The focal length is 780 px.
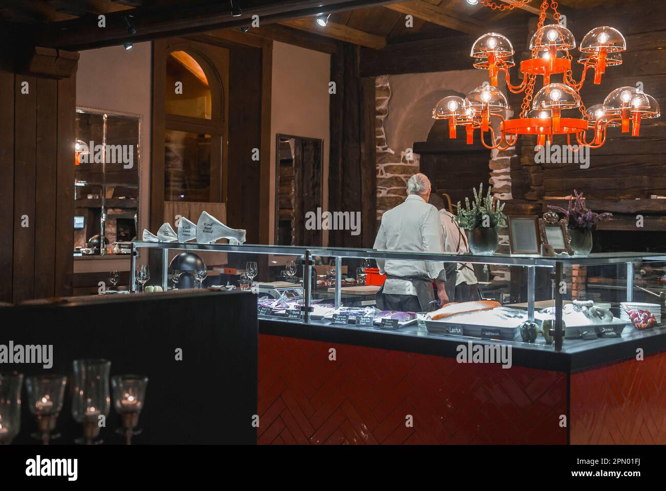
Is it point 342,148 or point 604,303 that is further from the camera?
point 342,148

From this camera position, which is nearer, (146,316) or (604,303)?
(146,316)

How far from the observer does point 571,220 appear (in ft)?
12.5

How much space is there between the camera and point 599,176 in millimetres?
8023

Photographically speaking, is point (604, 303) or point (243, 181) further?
point (243, 181)

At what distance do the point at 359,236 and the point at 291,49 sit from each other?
2427 mm

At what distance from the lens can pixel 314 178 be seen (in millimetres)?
9789

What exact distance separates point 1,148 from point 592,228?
435cm

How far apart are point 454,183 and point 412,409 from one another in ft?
22.0

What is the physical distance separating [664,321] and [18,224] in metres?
4.62

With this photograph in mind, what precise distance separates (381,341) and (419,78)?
6162 mm

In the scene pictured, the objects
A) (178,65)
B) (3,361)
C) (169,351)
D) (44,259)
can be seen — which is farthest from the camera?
(178,65)

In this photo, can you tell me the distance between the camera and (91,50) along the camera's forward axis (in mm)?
7477

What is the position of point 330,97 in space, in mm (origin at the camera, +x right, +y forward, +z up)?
(-36, 9977, 1896)

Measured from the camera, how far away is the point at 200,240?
16.5 feet

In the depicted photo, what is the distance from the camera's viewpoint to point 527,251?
3.60m

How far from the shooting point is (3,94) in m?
5.89

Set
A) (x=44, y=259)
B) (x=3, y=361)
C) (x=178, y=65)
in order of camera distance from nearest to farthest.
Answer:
(x=3, y=361), (x=44, y=259), (x=178, y=65)

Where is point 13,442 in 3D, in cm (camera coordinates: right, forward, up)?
(-95, 231, -58)

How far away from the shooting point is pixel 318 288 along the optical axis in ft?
14.0

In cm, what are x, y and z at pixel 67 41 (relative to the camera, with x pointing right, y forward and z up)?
(-198, 583, 152)

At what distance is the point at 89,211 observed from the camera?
7602 mm

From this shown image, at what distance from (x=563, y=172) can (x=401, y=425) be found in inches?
205
